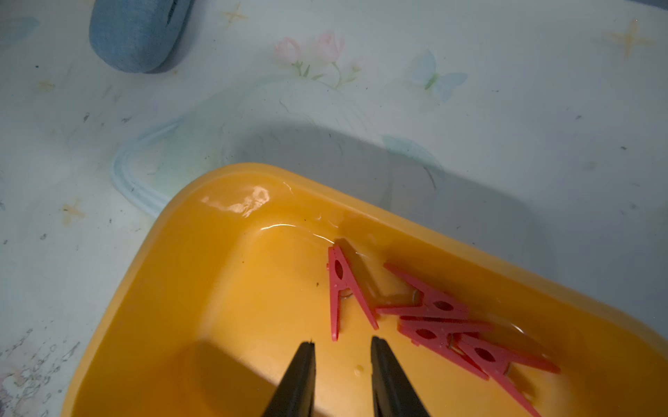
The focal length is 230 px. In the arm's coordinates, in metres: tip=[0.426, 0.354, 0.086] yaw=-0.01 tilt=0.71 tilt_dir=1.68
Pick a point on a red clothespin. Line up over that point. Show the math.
Red clothespin: pixel (342, 278)
Spot straight below the gripper: (348, 321)
Gap right in the image: about -0.003 m
Gap up in the image: about 0.026 m
Image right, in the arm's axes = (cos(yaw), sin(yaw)) = (cos(-0.01), sin(-0.01)) = (1.000, -0.010)
Image up, in the arm's axes = (-sin(yaw), cos(yaw)) = (0.010, 1.000)
Move = gap right * image right + gap up * image up = -0.003 * (1.000, -0.010) + 0.026 * (0.010, 1.000) = (-0.003, 0.026) m
New position = tip + move = (0.426, 0.354) + (-0.003, 0.026) = (0.423, 0.380) m
Distance to move = sqrt((-0.003)^2 + 0.026^2) = 0.026 m
Lined up already (within 0.02 m)? 0.026 >= 0.02, so no
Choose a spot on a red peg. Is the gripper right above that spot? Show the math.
Red peg: pixel (439, 306)
Spot straight below the gripper: (348, 321)
Gap right in the image: about 0.059 m
Gap up in the image: about 0.011 m
Image right, in the arm's axes = (cos(yaw), sin(yaw)) = (cos(-0.01), sin(-0.01)) = (1.000, -0.010)
Image up, in the arm's axes = (-sin(yaw), cos(yaw)) = (0.010, 1.000)
Move = gap right * image right + gap up * image up = 0.059 * (1.000, -0.010) + 0.011 * (0.010, 1.000) = (0.059, 0.010) m
New position = tip + move = (0.426, 0.354) + (0.059, 0.010) = (0.485, 0.364) m
Distance to move = sqrt(0.059^2 + 0.010^2) = 0.060 m
Lined up (within 0.02 m)? 0.060 >= 0.02, so no
